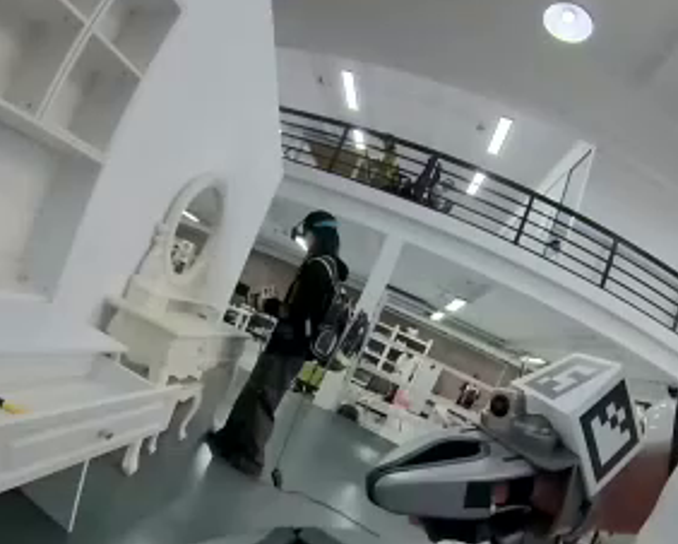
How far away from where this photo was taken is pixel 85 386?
83.1 cm

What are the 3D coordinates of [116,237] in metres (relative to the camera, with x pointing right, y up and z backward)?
(-0.984, 0.191, -1.478)

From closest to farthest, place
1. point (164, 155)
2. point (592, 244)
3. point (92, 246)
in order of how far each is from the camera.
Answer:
point (92, 246) → point (164, 155) → point (592, 244)

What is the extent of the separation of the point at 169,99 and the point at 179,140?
0.759 feet

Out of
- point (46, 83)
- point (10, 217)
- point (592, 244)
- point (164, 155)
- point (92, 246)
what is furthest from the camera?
point (592, 244)

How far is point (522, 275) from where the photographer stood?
4181 mm

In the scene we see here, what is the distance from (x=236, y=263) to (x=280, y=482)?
165.3cm

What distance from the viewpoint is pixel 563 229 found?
14.297 feet

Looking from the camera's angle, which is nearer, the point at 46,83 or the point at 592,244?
the point at 46,83

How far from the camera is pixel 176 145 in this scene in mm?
1663

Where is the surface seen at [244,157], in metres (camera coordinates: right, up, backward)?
(-0.606, 0.763, -2.352)

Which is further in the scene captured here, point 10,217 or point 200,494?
point 200,494

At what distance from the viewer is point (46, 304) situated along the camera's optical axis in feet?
3.162

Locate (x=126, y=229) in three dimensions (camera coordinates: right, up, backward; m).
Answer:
(-0.962, 0.226, -1.526)

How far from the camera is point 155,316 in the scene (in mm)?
1574

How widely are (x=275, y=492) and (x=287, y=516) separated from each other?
9.39 inches

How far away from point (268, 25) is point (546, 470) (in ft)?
8.170

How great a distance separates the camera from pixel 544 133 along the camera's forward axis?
15.474 feet

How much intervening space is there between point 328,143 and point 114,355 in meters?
4.460

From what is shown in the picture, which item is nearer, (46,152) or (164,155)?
(46,152)

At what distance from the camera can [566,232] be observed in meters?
4.337

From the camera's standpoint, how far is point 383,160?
4880mm

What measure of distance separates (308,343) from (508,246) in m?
3.161
